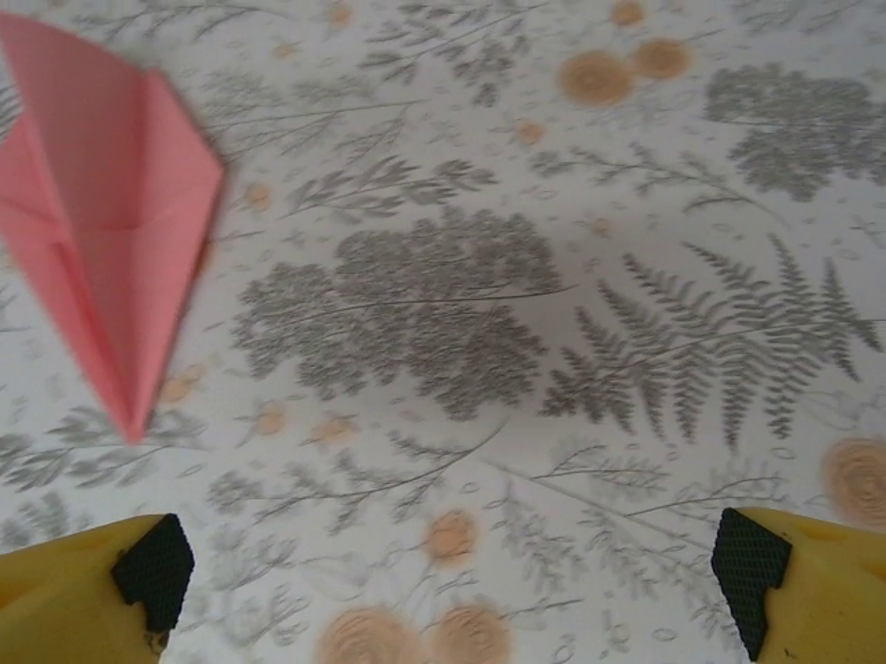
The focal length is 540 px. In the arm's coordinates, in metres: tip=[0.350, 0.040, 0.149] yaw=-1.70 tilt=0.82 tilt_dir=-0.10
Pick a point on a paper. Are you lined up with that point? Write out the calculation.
Paper: pixel (112, 179)
Spot straight below the gripper: (462, 543)
Gap right in the picture ≈ -0.167 m
Gap up in the picture ≈ 0.168 m
Picture right, in the arm's axes = (cos(yaw), sin(yaw)) = (cos(-1.70), sin(-1.70)) = (-0.129, -0.992)
Picture up, in the arm's axes = (-sin(yaw), cos(yaw)) = (0.992, -0.129)
Move = gap right × picture right + gap up × picture up = -0.167 × (-0.129, -0.992) + 0.168 × (0.992, -0.129) = (0.188, 0.144) m
New position = tip + move = (0.350, 0.040) + (0.188, 0.144) = (0.538, 0.184) m
Distance to move = √(0.188² + 0.144²) = 0.237 m
Lined up (within 0.02 m)? 0.237 ≥ 0.02, so no
